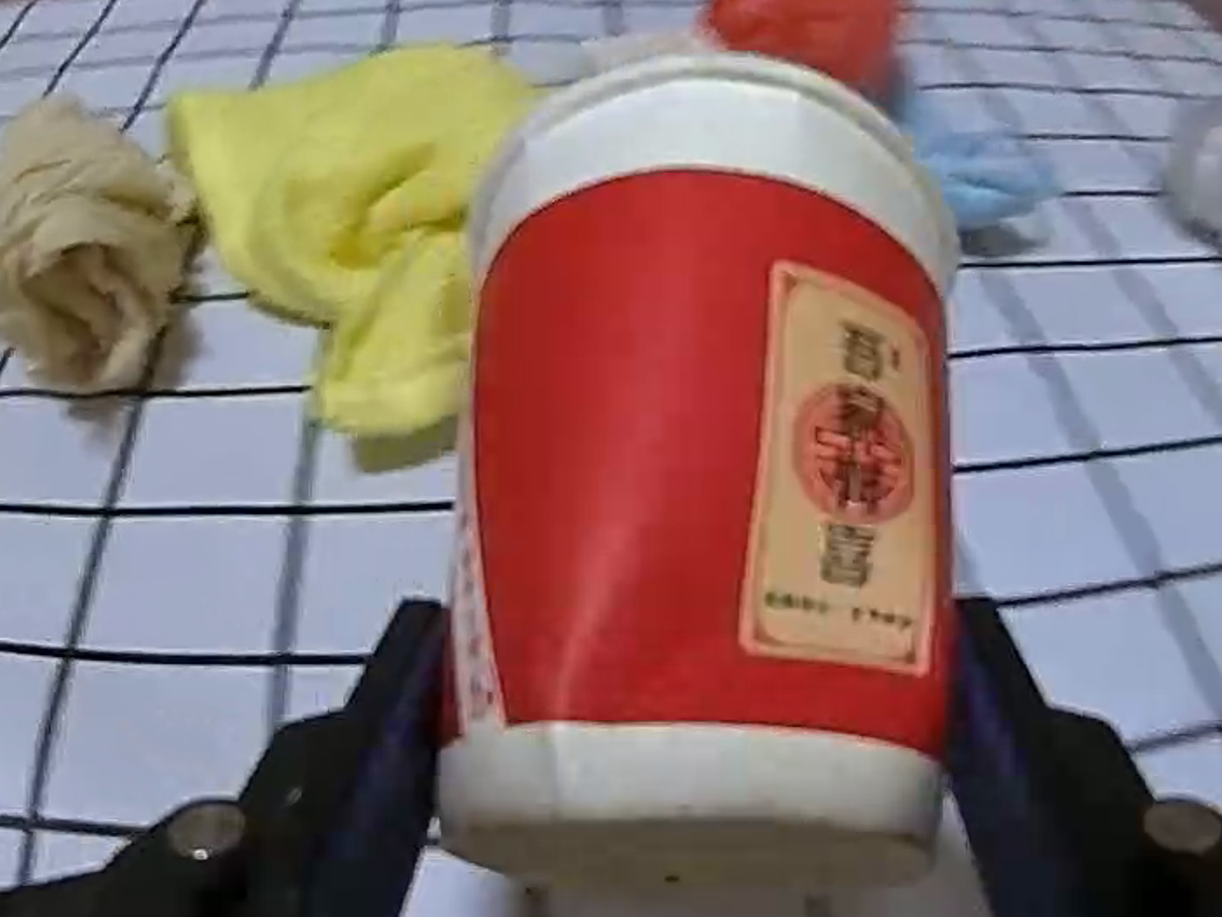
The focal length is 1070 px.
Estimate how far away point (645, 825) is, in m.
0.09
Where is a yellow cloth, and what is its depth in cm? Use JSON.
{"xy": [361, 203], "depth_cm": 24.5}
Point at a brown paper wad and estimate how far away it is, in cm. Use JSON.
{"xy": [82, 246], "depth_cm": 21.2}
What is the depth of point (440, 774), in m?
0.10
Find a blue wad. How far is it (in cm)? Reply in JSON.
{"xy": [989, 180], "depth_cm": 29.5}
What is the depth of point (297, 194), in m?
0.25
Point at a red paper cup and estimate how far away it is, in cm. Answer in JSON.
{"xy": [701, 448], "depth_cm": 9.7}
